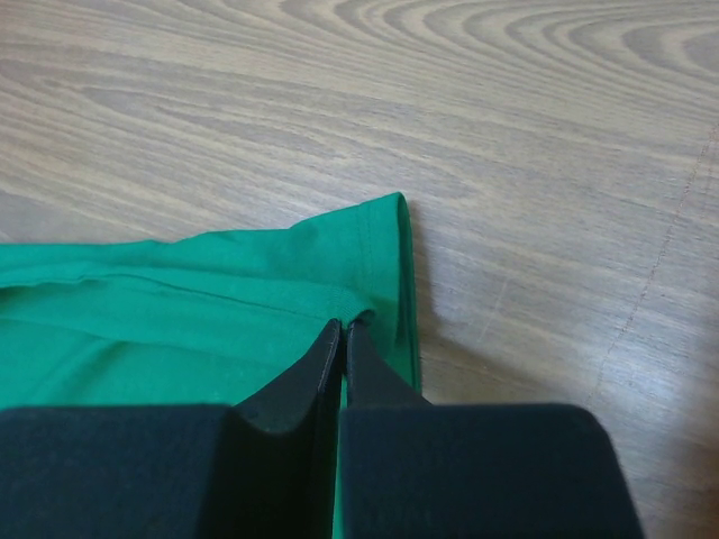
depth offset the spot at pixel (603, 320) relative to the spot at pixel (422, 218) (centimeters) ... -3.1
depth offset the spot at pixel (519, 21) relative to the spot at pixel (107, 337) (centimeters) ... -4.7
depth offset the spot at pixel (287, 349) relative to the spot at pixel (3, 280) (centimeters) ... -7.0
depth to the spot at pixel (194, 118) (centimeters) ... 25.5
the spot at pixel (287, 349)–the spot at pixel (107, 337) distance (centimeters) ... 11.2
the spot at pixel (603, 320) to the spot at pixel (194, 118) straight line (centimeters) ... 23.5
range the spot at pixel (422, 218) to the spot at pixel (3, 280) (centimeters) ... 26.4
